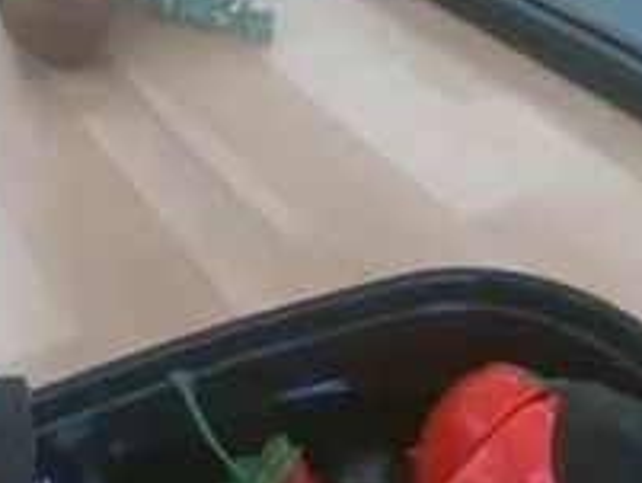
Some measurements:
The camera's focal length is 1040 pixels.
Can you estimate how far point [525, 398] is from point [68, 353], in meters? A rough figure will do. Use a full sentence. The Euclidean distance from point [68, 353] to point [525, 398] measures 0.15 m.
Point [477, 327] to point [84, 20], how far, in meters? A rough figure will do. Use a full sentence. Between point [477, 327] and point [84, 20], the distance is 0.27 m.
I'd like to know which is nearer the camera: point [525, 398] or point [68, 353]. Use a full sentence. Weighing point [525, 398] against point [68, 353] for camera distance, the nearer is point [525, 398].
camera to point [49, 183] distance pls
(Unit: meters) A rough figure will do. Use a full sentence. The distance from the camera to point [49, 183] is 0.40 m.
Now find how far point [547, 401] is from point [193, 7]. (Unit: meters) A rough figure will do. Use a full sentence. The real-world distance between point [193, 7] and point [547, 401] is approximately 0.32 m.
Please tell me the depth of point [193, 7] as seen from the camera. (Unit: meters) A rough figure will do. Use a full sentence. The estimated depth of point [193, 7] from the camera is 0.51 m.
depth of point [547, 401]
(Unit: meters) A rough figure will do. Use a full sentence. The distance between the camera and point [547, 401] comes out to 0.25 m.
